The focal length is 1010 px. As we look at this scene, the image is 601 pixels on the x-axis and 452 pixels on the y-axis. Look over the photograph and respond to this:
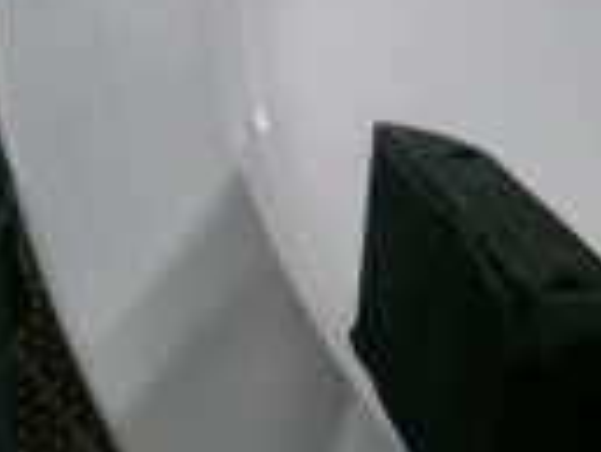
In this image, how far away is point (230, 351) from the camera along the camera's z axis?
0.303ft

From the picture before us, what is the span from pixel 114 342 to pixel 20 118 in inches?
0.82

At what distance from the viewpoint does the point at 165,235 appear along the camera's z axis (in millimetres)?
92

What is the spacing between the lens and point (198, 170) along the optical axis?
0.10 meters

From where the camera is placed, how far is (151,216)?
91 mm

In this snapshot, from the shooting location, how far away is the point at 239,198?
0.324 ft

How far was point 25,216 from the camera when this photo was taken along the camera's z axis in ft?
0.27

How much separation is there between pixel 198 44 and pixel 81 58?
1.5 cm

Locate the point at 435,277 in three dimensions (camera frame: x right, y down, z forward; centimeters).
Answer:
(1.0, 0.4, 8.6)

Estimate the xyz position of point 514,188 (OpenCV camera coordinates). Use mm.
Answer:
(17, -3, 89)

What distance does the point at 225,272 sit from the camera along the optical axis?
3.74 inches

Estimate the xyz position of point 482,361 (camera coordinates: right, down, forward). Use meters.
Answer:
(0.013, 0.010, 0.079)

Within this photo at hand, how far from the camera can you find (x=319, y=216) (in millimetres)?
134

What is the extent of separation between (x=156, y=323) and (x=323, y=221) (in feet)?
0.16

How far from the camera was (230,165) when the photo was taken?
0.10 metres
